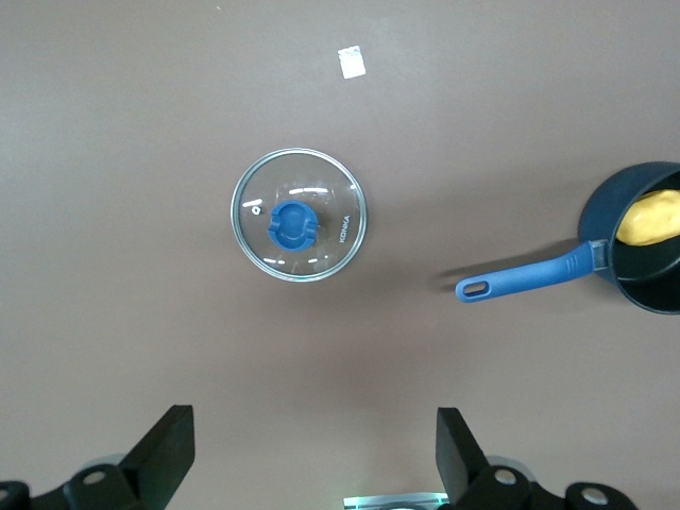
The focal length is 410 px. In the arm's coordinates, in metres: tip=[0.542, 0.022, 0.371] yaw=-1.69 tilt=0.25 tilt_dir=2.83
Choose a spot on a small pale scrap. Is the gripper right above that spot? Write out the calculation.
Small pale scrap: pixel (352, 63)
Going straight down, the gripper lands at: (348, 211)
Gap right in the picture ≈ 0.006 m
Gap up in the picture ≈ 0.173 m
Picture right, in the arm's axes = (cos(yaw), sin(yaw)) = (cos(-1.69), sin(-1.69)) = (-0.119, -0.993)
Picture up, in the arm's axes = (-sin(yaw), cos(yaw)) = (0.993, -0.119)
Move = gap right · picture right + gap up · picture up = 0.006 · (-0.119, -0.993) + 0.173 · (0.993, -0.119) = (0.171, -0.027) m
New position = tip + move = (0.542, 0.022) + (0.171, -0.027) = (0.713, -0.005) m
Length of the move = √(0.171² + (-0.027)²) = 0.173 m
Lined up (within 0.02 m)? 0.173 ≥ 0.02, so no
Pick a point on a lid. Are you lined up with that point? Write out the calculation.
Lid: pixel (300, 214)
Going straight down, the gripper lands at: (348, 211)
Gap right in the picture ≈ -0.055 m
Gap up in the picture ≈ 0.007 m
Picture right, in the arm's axes = (cos(yaw), sin(yaw)) = (cos(-1.69), sin(-1.69)) = (-0.119, -0.993)
Picture up, in the arm's axes = (-sin(yaw), cos(yaw)) = (0.993, -0.119)
Move = gap right · picture right + gap up · picture up = -0.055 · (-0.119, -0.993) + 0.007 · (0.993, -0.119) = (0.013, 0.054) m
New position = tip + move = (0.542, 0.022) + (0.013, 0.054) = (0.555, 0.076) m
Length of the move = √(0.013² + 0.054²) = 0.056 m
Lined up (within 0.02 m)? 0.056 ≥ 0.02, so no
